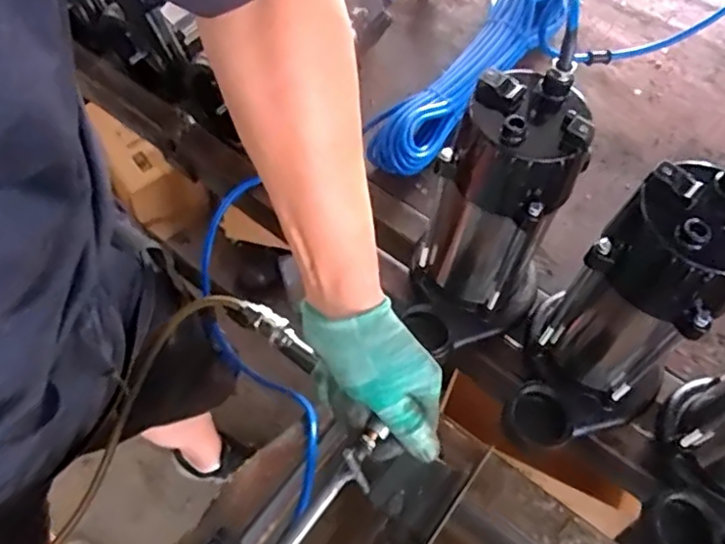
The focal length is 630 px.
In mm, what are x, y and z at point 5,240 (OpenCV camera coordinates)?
(-176, -16, 307)

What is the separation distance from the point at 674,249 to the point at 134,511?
115.9cm

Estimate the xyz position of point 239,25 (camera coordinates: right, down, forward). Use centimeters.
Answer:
(-7.5, -14.9, 37.5)

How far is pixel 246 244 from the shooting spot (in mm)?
1354

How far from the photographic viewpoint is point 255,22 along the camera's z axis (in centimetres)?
37.0

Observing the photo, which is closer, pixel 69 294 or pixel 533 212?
pixel 69 294

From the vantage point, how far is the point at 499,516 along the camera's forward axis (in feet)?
1.69

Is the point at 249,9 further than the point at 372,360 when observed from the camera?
No

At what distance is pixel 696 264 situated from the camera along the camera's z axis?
1.220ft

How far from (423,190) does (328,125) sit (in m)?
0.28

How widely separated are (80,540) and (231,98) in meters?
1.07

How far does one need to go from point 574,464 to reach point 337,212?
1.672ft

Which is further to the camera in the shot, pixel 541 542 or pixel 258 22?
pixel 541 542

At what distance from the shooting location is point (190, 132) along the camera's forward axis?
27.65 inches

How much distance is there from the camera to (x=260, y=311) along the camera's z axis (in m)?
0.53

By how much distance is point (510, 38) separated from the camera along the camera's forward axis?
0.76 meters

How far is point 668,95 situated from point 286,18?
1.884ft

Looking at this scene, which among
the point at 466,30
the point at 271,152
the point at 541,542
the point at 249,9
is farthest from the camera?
the point at 466,30

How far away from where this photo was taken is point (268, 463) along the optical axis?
540 mm

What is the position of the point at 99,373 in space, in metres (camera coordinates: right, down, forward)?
(-0.183, 0.070, 0.438)

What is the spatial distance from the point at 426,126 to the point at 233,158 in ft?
0.72

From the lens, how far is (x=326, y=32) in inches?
15.12

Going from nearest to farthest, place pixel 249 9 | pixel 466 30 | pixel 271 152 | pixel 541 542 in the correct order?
1. pixel 249 9
2. pixel 271 152
3. pixel 541 542
4. pixel 466 30
